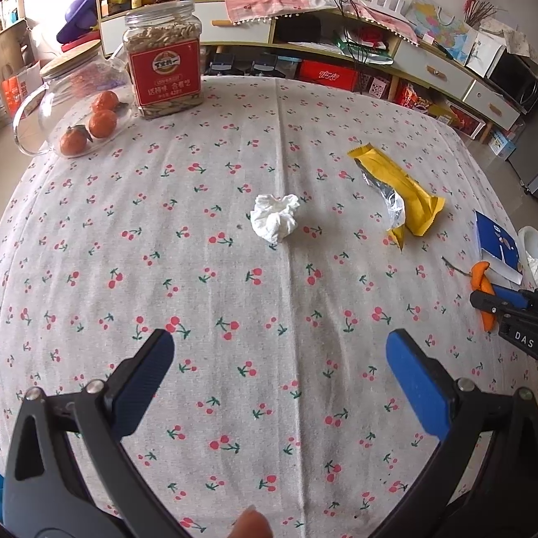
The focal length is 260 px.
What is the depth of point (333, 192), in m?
0.24
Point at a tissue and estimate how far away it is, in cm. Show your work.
Pixel: (275, 217)
Opposite edges: (250, 219), (295, 219)
Apparent size = 295 - 250 = 45 px
True size ≈ 3.5 cm
Distance from the camera = focal length * true size / apparent size = 260 * 3.5 / 45 = 20.2 cm
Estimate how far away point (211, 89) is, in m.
0.30
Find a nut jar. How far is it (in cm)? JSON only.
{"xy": [162, 62], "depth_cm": 19.9}
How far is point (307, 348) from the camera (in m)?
0.17
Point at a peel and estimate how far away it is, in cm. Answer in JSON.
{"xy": [481, 277], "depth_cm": 20.1}
